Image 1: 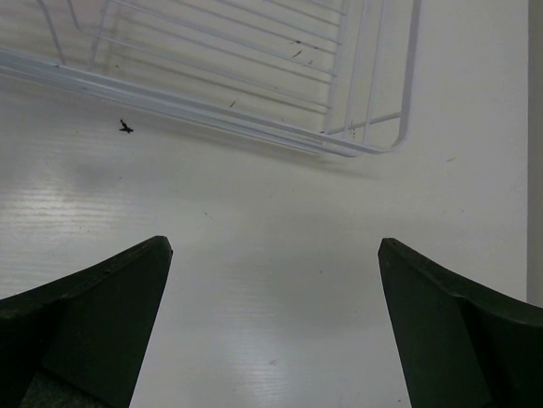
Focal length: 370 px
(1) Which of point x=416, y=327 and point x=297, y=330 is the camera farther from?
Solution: point x=297, y=330
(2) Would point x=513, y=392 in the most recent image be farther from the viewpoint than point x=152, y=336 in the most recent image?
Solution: no
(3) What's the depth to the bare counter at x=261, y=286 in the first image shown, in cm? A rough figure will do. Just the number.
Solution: 32
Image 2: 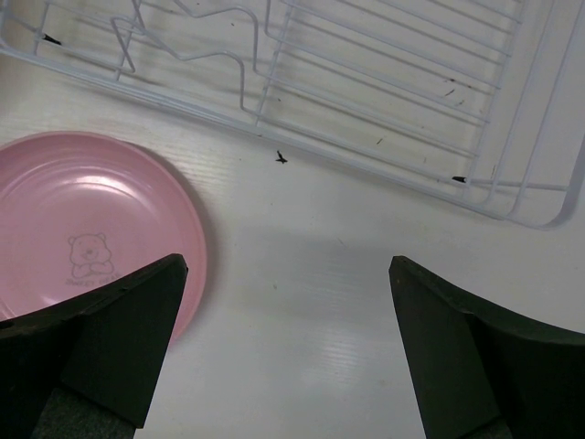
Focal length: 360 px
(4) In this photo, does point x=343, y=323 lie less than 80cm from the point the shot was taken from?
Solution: yes
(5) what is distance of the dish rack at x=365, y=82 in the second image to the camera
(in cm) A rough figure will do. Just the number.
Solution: 32
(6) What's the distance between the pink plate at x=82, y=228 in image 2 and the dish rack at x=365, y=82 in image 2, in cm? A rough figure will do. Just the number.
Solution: 27
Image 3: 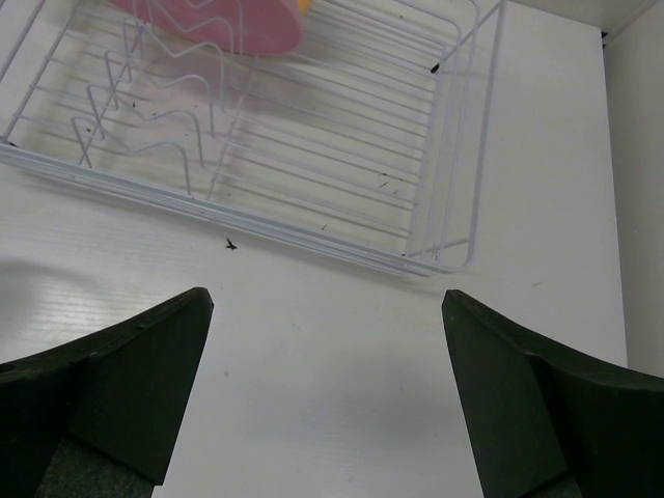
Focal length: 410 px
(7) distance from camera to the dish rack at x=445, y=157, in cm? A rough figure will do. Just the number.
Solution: 45
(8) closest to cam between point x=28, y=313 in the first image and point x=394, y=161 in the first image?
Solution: point x=28, y=313 in the first image
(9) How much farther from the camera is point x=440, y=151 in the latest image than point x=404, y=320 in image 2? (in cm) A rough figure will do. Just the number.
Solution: 32
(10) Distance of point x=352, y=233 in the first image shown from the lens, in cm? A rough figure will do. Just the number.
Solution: 35
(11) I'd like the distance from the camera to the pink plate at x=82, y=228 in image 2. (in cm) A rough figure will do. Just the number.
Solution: 29
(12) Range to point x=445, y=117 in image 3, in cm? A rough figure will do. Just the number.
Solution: 46
